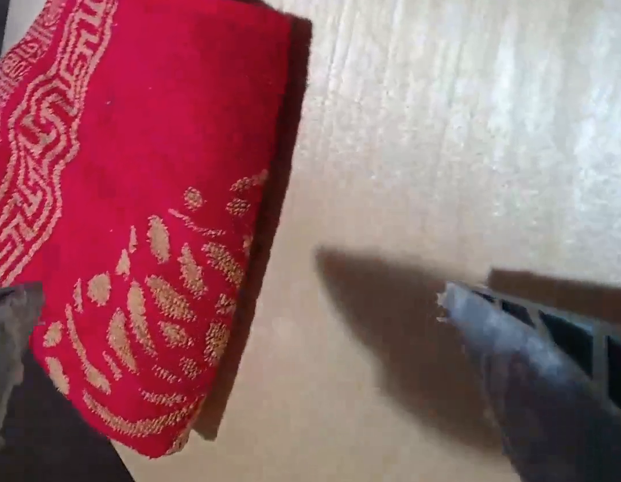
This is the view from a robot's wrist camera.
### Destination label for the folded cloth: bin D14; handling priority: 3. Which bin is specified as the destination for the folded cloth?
Bin D14

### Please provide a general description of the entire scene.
A folded red cloth with tan patterns lies on a pale, light brown surface that reflects some light. The tips of a gripper enter the view from the left and right edges, and dark shadows fall across the surface. A dark area is visible in the lower left corner.

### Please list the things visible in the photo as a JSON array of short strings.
["red patterned cloth", "pale surface", "left gripper finger", "right gripper finger", "shadows", "dark area in the lower left corner"]

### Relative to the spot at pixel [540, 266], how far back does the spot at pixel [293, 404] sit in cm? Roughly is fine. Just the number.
6

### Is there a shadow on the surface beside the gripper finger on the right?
Yes, a dark shadow is visible beside it.

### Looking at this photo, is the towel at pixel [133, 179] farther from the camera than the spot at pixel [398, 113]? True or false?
true

